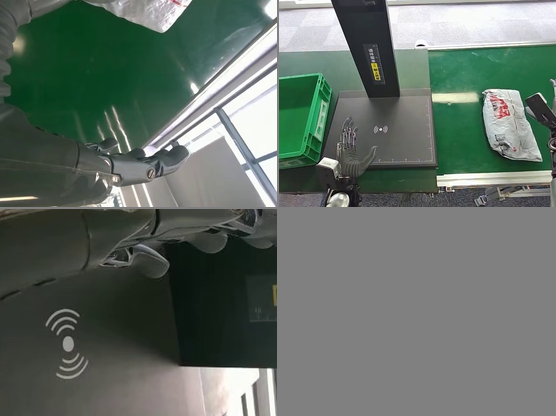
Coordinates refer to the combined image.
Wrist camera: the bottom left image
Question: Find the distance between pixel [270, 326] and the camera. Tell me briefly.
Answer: Estimated at 0.389 metres.

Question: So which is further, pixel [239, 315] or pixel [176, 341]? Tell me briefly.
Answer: pixel [176, 341]

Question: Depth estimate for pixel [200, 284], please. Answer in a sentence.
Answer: It's about 0.429 metres away.

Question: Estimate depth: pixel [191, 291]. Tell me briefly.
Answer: Somewhere near 0.437 metres.

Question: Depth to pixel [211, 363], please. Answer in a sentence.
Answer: That's 0.440 metres.

